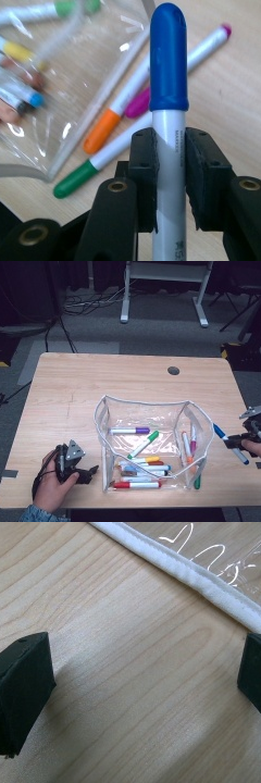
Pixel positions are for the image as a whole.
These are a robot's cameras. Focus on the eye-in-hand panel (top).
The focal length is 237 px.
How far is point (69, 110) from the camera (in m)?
0.247
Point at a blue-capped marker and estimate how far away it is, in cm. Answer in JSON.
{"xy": [169, 81], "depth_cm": 10.4}
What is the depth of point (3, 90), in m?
0.241
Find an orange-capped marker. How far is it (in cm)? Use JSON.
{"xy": [106, 127], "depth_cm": 22.8}
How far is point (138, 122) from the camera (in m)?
0.226
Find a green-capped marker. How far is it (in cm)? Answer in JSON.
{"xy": [75, 182], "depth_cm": 22.0}
